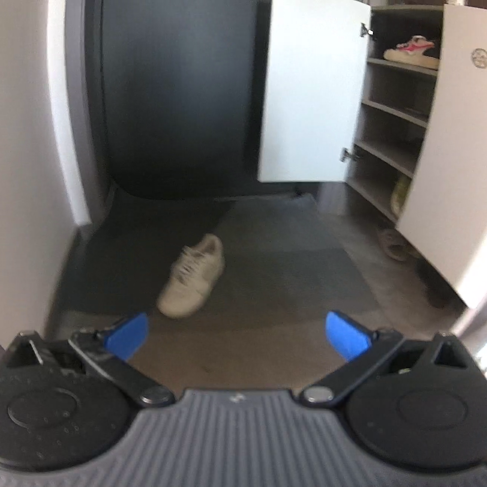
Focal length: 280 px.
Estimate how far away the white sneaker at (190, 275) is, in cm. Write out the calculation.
True size: about 13.1 cm
Edge pixels: (172, 265), (212, 288)
Size in pixels = sqrt((212 - 172)^2 + (288 - 265)^2) = 46 px
Depth = focal length * true size / size in pixels = 280 * 13.1 / 46 = 79.7 cm
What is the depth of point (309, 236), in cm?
106.6
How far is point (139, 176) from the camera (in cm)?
116.1
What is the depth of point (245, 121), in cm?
108.8
